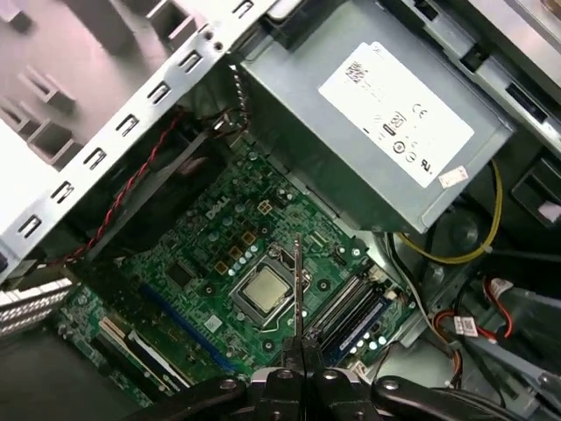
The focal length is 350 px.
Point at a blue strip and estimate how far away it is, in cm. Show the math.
Pixel: (145, 288)
Edges: (141, 285), (233, 371)
Size in the image = √((233 - 141)² + (371 - 285)²) = 126 px
True size ≈ 11.6 cm
Depth = focal length × true size / size in the image = 350 × 11.6 / 126 = 32.2 cm
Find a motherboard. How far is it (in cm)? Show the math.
Pixel: (199, 304)
Edges: (150, 367), (336, 226)
Size in the image = √((336 - 150)² + (367 - 226)²) = 233 px
True size ≈ 19.4 cm
Depth = focal length × true size / size in the image = 350 × 19.4 / 233 = 29.1 cm
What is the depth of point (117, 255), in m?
0.224
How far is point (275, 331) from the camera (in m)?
0.322
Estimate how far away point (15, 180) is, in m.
0.331
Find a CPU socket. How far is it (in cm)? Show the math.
Pixel: (264, 294)
Edges: (244, 313), (287, 269)
Size in the image = √((287 - 244)² + (313 - 269)²) = 62 px
True size ≈ 5.6 cm
Depth = focal length × true size / size in the image = 350 × 5.6 / 62 = 31.6 cm
